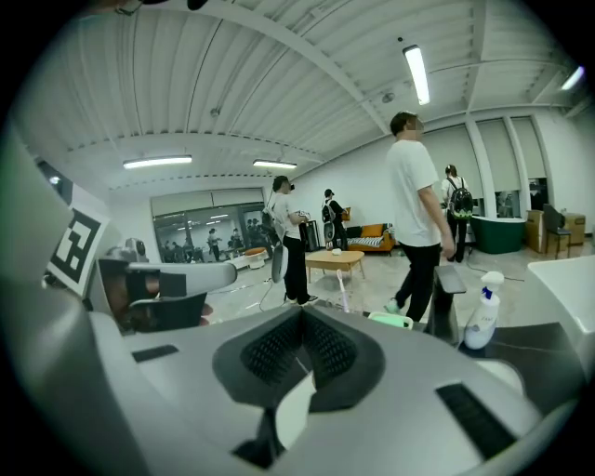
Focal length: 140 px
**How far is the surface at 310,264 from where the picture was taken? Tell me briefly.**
About 2.26 metres from the camera.

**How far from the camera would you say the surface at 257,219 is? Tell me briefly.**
Somewhere near 4.81 metres.

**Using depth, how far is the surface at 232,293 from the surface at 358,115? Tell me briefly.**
approx 4.37 metres

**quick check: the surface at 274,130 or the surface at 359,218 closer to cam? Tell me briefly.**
That would be the surface at 274,130.

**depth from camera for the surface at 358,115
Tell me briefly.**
The camera is 2.14 metres from the surface at 358,115.

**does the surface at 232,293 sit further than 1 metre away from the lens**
yes

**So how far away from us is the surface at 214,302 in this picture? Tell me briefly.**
Approximately 2.26 metres.

